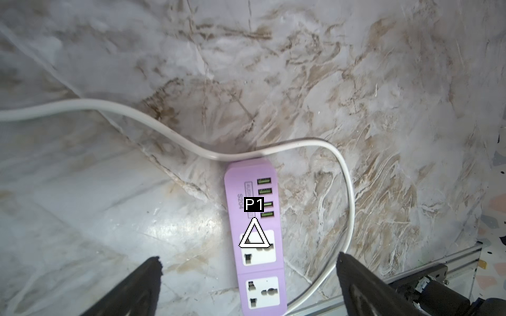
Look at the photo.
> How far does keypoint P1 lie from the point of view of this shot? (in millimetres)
about 173 mm
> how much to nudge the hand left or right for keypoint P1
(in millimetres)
right by 5 mm
